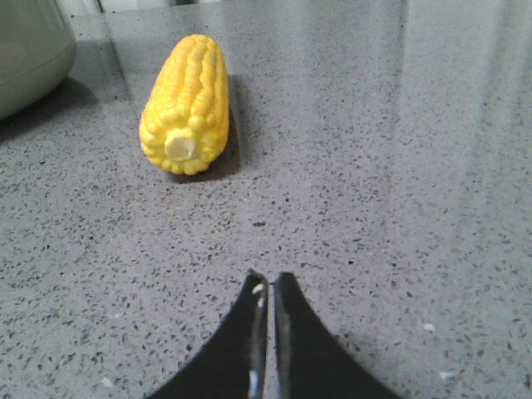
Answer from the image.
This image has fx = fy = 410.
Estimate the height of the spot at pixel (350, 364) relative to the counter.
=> Its height is 69 mm.
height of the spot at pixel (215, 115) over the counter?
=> It's 36 mm up.
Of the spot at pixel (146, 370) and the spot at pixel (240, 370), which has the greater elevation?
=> It's the spot at pixel (240, 370).
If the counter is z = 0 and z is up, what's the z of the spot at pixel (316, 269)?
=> It's 0 mm up.
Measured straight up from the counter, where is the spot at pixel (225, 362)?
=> It's 70 mm up.
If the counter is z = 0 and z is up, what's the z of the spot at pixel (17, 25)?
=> It's 68 mm up.
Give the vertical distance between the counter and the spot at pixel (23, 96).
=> It's 20 mm up.
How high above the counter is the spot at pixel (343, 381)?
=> It's 71 mm up.
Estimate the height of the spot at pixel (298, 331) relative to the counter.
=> It's 66 mm up.
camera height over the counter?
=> The camera is at 134 mm.
